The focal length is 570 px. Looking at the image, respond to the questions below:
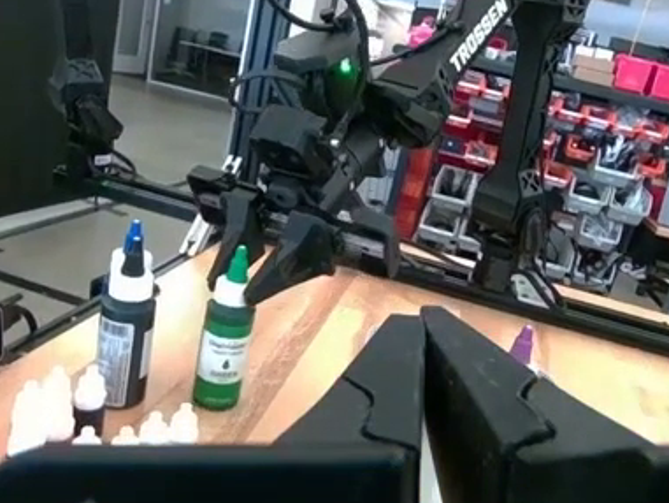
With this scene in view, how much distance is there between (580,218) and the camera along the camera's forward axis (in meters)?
2.19

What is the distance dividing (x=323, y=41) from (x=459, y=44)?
152 mm

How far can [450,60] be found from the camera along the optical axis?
524mm

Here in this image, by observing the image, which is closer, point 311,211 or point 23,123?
point 311,211

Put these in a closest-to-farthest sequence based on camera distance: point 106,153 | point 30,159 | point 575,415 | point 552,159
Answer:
point 575,415 → point 106,153 → point 552,159 → point 30,159

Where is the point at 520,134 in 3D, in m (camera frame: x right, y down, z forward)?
(0.222, -0.139, 0.660)

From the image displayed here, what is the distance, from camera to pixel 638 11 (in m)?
3.90

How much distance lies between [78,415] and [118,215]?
3.08 metres

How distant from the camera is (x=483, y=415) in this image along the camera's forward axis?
0.07 metres

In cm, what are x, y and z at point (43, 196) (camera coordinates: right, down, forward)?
(-148.7, -28.6, 297.2)

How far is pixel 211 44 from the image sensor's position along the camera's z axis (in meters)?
4.49

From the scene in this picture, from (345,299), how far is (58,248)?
2.37m

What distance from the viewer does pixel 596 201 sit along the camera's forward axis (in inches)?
81.95

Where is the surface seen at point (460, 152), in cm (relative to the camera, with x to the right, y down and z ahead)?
(53.8, -42.0, 236.9)

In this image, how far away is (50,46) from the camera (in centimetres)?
266.6

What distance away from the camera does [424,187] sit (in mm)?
2538

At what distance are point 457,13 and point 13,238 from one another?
2.66 m

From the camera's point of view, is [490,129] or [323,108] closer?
[323,108]

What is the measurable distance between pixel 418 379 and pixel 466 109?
2.37 meters

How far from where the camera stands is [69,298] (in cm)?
223.0

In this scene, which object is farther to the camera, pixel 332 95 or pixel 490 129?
pixel 490 129

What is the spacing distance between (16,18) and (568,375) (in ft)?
8.87

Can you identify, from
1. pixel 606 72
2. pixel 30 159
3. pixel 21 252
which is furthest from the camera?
pixel 30 159
